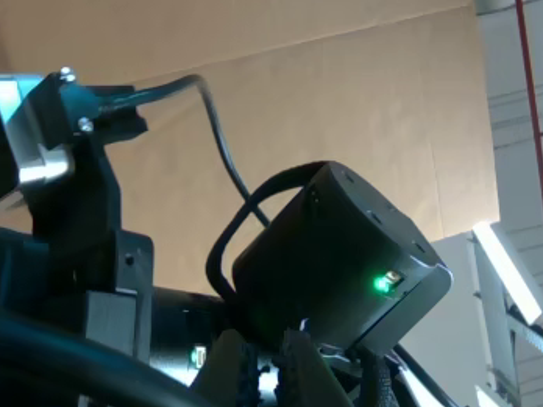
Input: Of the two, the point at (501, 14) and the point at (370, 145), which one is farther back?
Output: The point at (501, 14)
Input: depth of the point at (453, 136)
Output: Approximately 0.908 m
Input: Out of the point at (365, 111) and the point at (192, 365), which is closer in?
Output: The point at (192, 365)
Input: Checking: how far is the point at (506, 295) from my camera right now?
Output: Approximately 3.385 m
